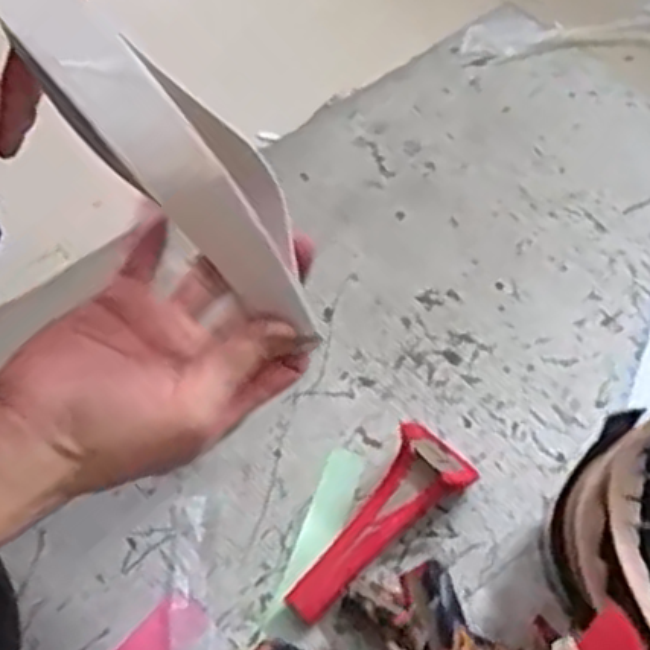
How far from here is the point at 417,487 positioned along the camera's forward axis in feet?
1.806

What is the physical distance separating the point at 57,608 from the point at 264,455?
0.145 m

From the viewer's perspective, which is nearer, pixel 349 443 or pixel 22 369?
pixel 22 369

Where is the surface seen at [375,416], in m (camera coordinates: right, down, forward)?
(0.031, 0.057, 0.617)

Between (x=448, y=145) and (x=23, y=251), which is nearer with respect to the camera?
(x=23, y=251)

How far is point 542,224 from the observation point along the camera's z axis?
0.719 meters

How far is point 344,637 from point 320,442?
117 mm

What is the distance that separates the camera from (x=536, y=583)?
0.550 metres

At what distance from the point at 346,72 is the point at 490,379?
0.397 metres

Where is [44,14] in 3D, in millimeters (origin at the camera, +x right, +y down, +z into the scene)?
(-94, -104, 328)

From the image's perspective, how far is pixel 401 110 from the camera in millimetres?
789

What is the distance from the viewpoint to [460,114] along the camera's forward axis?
785mm

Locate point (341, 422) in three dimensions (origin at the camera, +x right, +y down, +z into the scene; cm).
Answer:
(1.0, 6.0, 60.9)

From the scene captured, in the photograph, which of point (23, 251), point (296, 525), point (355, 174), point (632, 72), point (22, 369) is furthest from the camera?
point (632, 72)

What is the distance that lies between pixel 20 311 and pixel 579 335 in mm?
370

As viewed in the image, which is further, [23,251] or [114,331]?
[23,251]

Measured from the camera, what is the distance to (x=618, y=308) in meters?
0.673

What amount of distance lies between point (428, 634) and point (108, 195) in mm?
408

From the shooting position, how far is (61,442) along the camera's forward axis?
1.255 ft

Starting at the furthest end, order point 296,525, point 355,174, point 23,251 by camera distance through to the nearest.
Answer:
1. point 355,174
2. point 23,251
3. point 296,525

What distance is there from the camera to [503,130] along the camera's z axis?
0.769 metres

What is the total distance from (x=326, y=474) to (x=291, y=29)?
0.497m

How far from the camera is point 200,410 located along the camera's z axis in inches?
15.62
